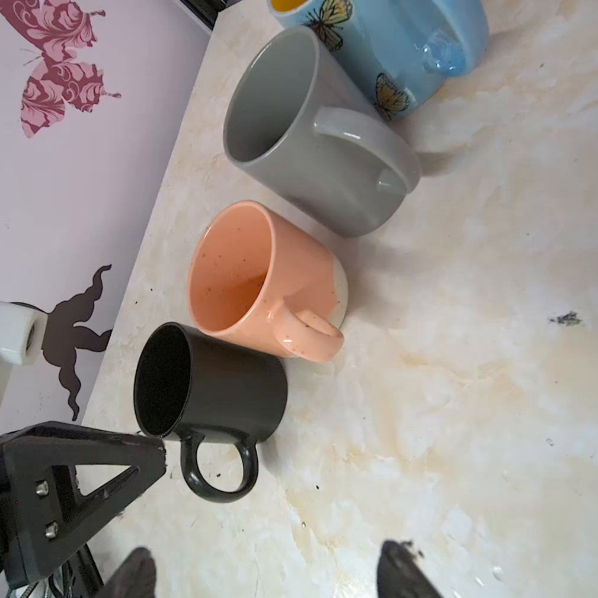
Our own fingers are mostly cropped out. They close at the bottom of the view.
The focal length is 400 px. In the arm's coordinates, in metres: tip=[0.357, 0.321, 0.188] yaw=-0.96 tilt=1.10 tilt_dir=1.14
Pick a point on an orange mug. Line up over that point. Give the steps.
Orange mug: pixel (285, 275)
Spot straight below the gripper: (493, 538)
Gap right in the picture ≈ -0.060 m
Gap up in the picture ≈ 0.137 m
Picture right, in the arm's axes = (cos(yaw), sin(yaw)) = (cos(-0.96), sin(-0.96)) = (0.574, -0.819)
Picture up, in the arm's axes = (-sin(yaw), cos(yaw)) = (0.819, 0.574)
Move = gap right × picture right + gap up × picture up = -0.060 × (0.574, -0.819) + 0.137 × (0.819, 0.574) = (0.078, 0.128) m
Goal = tip + move = (0.357, 0.321) + (0.078, 0.128) = (0.435, 0.449) m
Distance to move = √(0.078² + 0.128²) = 0.150 m
Lined up before the move (within 0.02 m)? 0.150 ≥ 0.02, so no
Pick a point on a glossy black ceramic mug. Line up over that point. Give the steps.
Glossy black ceramic mug: pixel (210, 389)
Spot straight below the gripper: (493, 538)
Gap right in the picture ≈ -0.140 m
Gap up in the picture ≈ 0.089 m
Picture right, in the arm's axes = (cos(yaw), sin(yaw)) = (cos(-0.96), sin(-0.96)) = (0.574, -0.819)
Picture up, in the arm's axes = (-sin(yaw), cos(yaw)) = (0.819, 0.574)
Move = gap right × picture right + gap up × picture up = -0.140 × (0.574, -0.819) + 0.089 × (0.819, 0.574) = (-0.007, 0.166) m
Goal = tip + move = (0.357, 0.321) + (-0.007, 0.166) = (0.350, 0.487) m
Distance to move = √((-0.007)² + 0.166²) = 0.166 m
Lined up before the move (within 0.02 m)? 0.166 ≥ 0.02, so no
